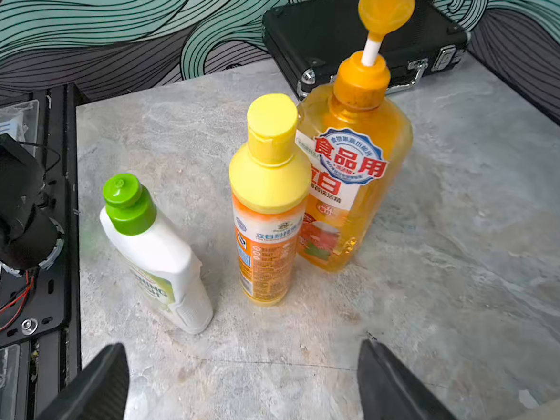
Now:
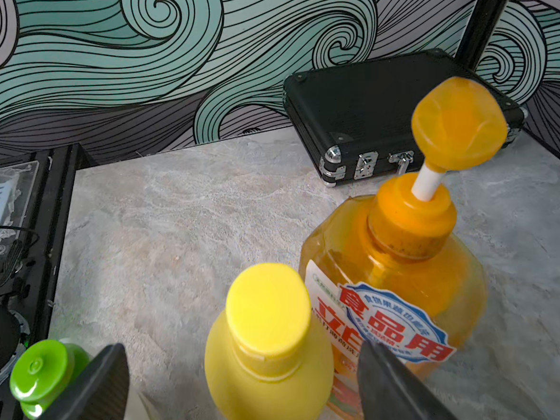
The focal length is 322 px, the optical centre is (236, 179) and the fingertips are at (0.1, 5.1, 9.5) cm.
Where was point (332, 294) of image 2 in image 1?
[309, 149]
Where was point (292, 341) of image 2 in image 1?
[287, 128]
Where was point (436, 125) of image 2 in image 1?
[373, 5]
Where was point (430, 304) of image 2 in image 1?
[373, 138]
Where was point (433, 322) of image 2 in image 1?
[374, 143]
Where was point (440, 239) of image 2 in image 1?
[379, 91]
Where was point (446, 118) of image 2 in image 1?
[378, 1]
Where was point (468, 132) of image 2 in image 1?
[391, 8]
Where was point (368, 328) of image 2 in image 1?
[334, 166]
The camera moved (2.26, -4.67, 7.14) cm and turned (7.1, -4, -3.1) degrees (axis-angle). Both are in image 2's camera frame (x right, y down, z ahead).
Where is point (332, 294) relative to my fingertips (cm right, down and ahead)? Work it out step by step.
Match in image 1: (309, 149)
Lens distortion: small, but non-square pixels can throw off triangulation
Depth ≈ 17.7 cm
Right of the camera ≈ 5.3 cm
Down from the camera ≈ 5.9 cm
Offset = (right, down, depth) − fingertips = (5.3, 5.9, 17.7) − (0.1, 5.1, 9.5) = (5.2, 0.8, 8.2) cm
Between the fingers? no
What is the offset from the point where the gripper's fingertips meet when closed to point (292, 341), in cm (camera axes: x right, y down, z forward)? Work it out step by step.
Match in image 1: (287, 128)
Lens distortion: small, but non-square pixels can throw off triangulation
Depth ≈ 9.5 cm
Right of the camera ≈ 1.6 cm
Down from the camera ≈ 4.5 cm
Offset = (right, down, depth) − fingertips = (1.6, 4.5, 9.5) − (0.1, 5.1, 9.5) = (1.5, -0.6, 0.0) cm
Between the fingers? yes
